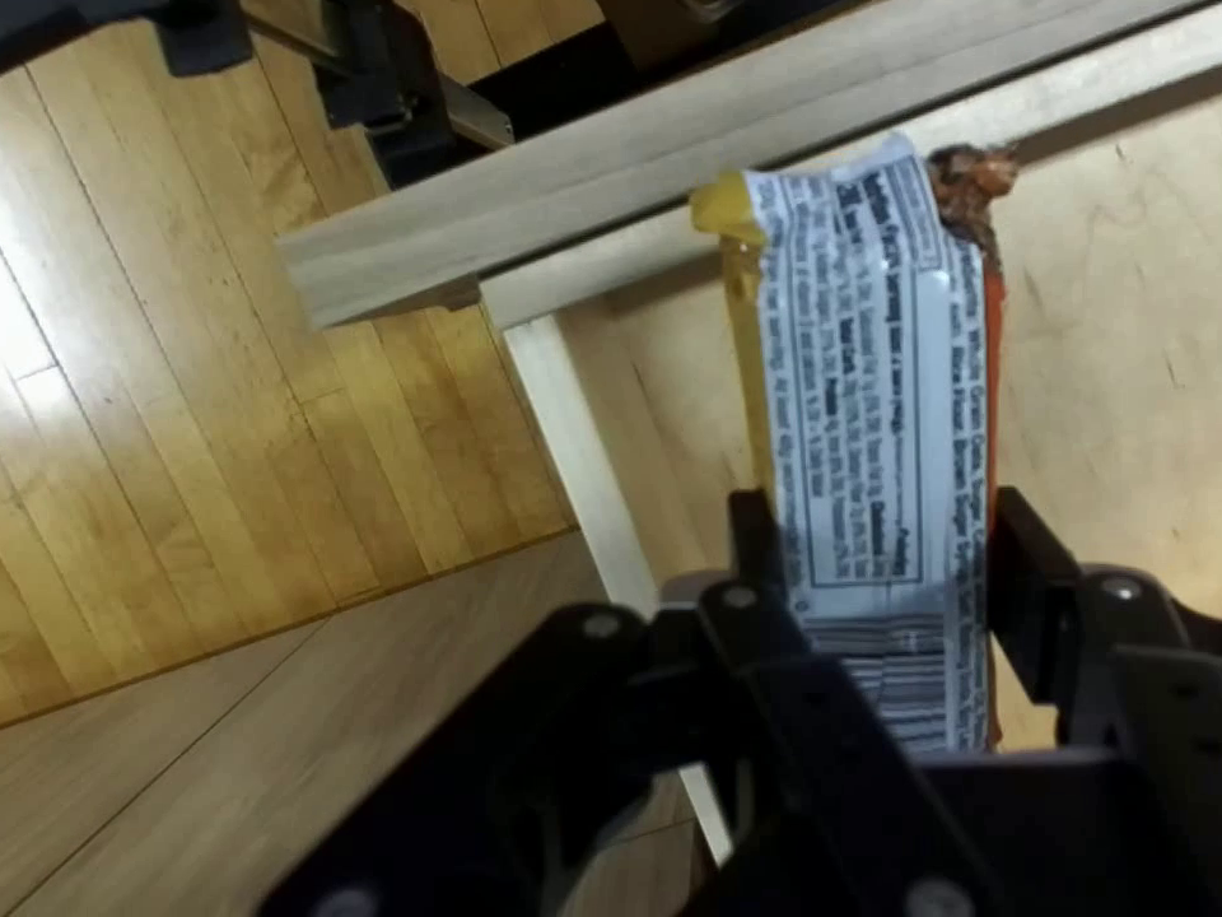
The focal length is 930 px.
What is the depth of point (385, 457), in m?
1.036
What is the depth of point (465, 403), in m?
1.018
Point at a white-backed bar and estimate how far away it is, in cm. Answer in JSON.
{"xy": [863, 381], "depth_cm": 14.1}
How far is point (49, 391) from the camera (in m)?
1.036
